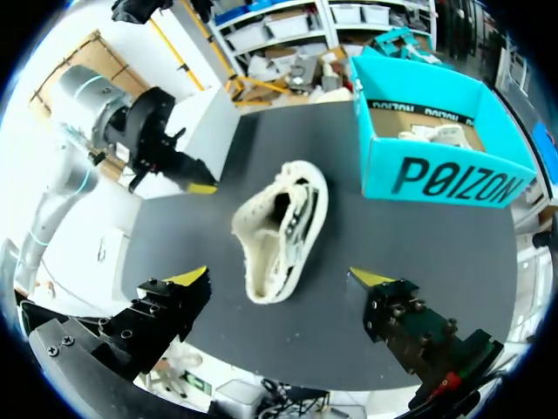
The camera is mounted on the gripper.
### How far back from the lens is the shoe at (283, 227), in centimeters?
23.8 cm

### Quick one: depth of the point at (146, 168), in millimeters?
180 mm

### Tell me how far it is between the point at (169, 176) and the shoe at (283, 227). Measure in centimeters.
16.4 cm

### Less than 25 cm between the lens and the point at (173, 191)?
No

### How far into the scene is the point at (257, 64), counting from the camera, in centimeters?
186.1 cm

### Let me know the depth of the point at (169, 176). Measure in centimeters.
20.8 cm

